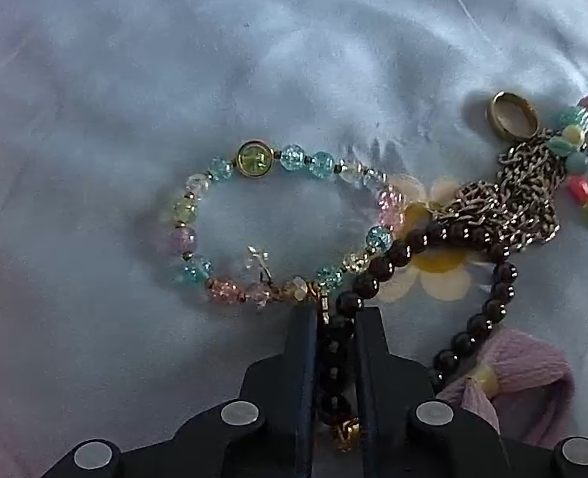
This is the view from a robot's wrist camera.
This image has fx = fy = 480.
For this photo, is the point at (192, 67) or the point at (116, 323) closer to the camera?
Answer: the point at (116, 323)
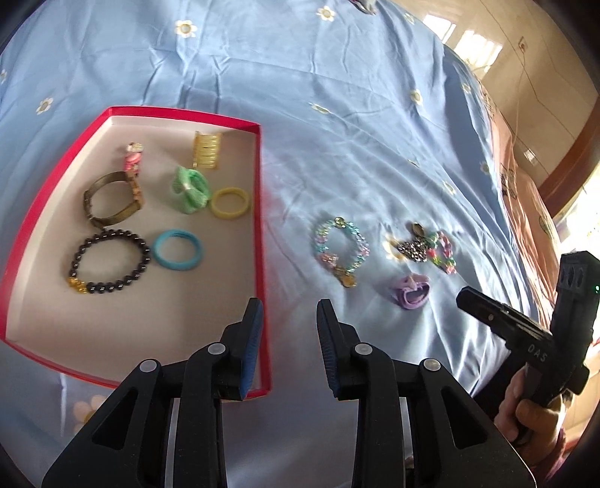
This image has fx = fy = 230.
For this photo, is the red box at (258, 240) or the point at (399, 103) closer to the camera?
Answer: the red box at (258, 240)
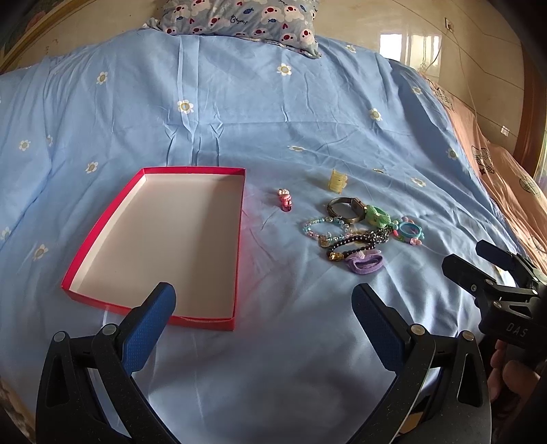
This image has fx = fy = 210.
For this photo, is the shallow red box at (103, 236) or the point at (140, 130) closer to the camera?
Answer: the shallow red box at (103, 236)
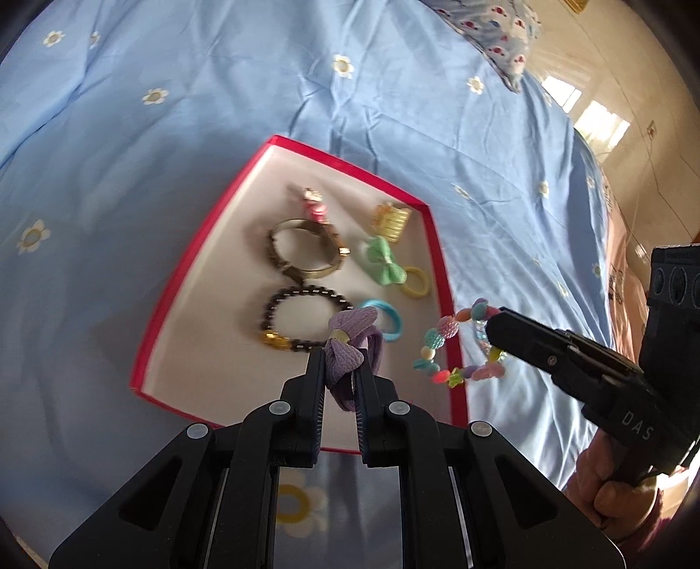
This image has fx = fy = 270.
For this photo, is the point at (363, 500) or the point at (230, 441) closer to the camera?
Answer: the point at (230, 441)
